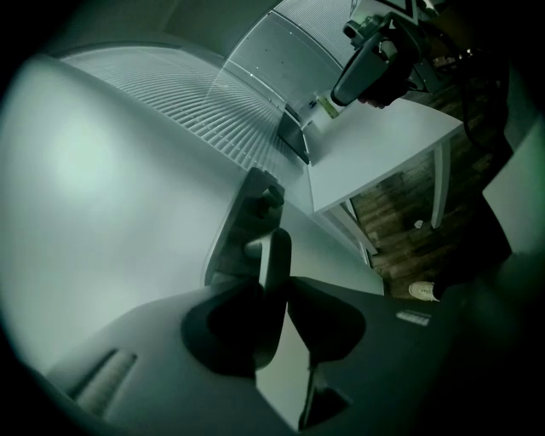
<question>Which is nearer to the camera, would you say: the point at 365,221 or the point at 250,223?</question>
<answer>the point at 250,223</answer>
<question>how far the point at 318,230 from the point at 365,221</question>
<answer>81.3 centimetres</answer>
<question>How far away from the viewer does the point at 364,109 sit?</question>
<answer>47.8 centimetres</answer>
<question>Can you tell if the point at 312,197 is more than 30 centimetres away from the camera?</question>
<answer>yes</answer>
